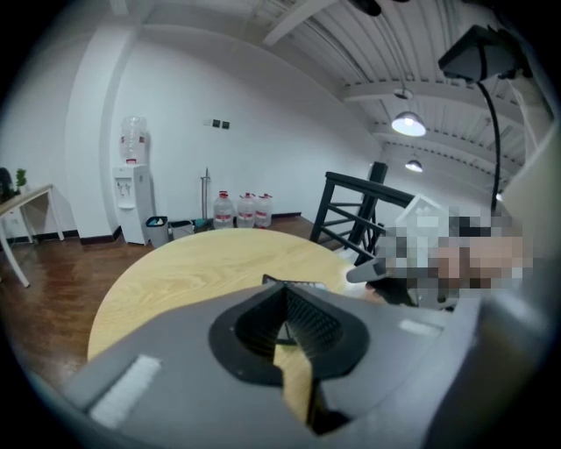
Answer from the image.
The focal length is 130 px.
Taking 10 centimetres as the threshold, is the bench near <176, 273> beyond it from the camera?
yep
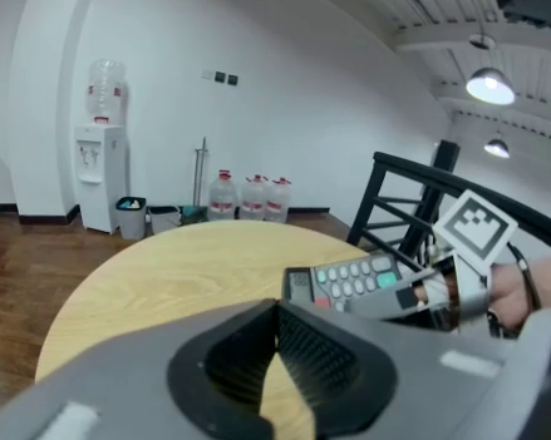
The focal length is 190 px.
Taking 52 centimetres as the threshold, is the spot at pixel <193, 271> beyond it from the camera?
nope
